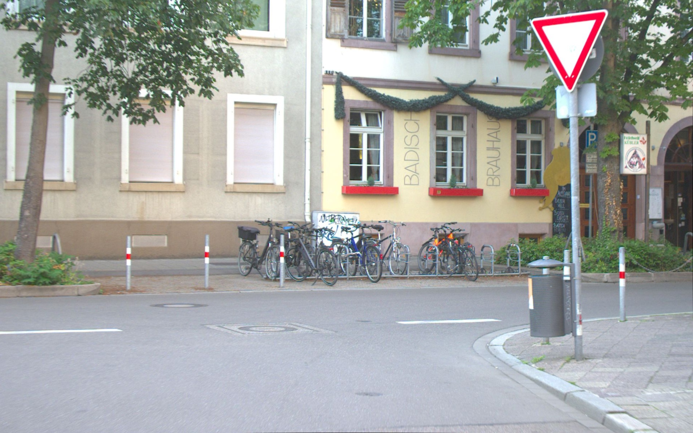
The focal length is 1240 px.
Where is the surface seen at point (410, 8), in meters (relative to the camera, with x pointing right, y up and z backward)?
(1.64, 5.03, -30.72)

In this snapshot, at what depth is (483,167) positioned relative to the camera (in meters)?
31.9

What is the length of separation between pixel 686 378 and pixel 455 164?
27.9m

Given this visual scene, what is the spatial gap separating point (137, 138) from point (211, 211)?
2.40m

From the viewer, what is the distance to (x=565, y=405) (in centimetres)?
998

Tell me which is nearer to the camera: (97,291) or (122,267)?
(97,291)

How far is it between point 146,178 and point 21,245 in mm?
5347

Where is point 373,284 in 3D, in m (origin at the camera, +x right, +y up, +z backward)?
(0.57, -1.39, -24.06)

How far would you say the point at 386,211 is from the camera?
30594 mm

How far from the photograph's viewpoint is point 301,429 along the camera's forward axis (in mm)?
8297

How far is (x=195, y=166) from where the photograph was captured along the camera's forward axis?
28378mm

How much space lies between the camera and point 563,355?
41.5ft

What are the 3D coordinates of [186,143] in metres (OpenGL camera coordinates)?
(-3.61, 1.56, -28.32)

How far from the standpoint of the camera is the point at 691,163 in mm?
35120

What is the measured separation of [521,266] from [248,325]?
13.7m

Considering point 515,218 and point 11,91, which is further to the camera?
point 515,218

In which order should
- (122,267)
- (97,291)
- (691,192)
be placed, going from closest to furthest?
(97,291) → (122,267) → (691,192)

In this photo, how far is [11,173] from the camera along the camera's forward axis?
2655cm

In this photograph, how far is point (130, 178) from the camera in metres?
27.7

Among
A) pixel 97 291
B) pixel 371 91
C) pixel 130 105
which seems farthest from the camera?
pixel 371 91

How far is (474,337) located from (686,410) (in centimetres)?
563

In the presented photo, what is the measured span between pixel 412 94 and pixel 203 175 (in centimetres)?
586

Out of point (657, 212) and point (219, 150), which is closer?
point (219, 150)
